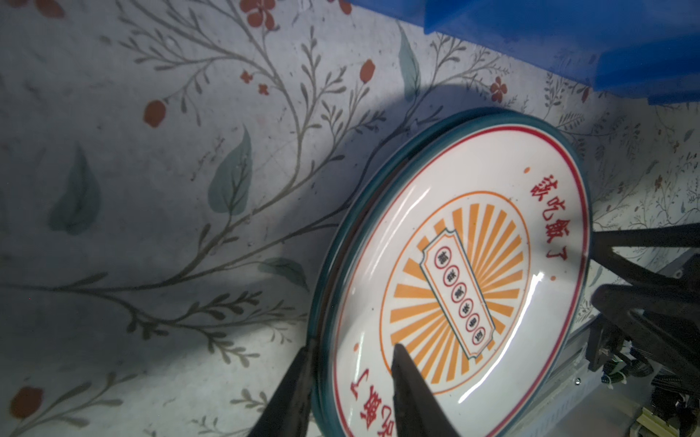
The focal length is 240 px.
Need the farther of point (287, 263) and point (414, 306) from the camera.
Point (414, 306).
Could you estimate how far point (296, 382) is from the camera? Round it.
Around 0.07 m.
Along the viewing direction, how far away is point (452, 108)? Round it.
Around 0.14 m.
